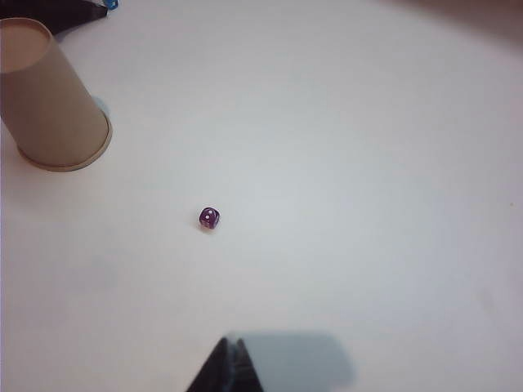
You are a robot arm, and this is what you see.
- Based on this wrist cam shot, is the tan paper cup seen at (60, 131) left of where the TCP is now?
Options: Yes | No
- Yes
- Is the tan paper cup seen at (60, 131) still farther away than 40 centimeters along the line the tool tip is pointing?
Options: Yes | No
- No
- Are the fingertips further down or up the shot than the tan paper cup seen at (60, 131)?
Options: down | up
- down
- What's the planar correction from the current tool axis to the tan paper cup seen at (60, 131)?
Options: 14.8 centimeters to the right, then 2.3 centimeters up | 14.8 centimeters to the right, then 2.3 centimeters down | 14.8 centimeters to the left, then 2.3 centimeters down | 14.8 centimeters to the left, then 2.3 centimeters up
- 14.8 centimeters to the left, then 2.3 centimeters down
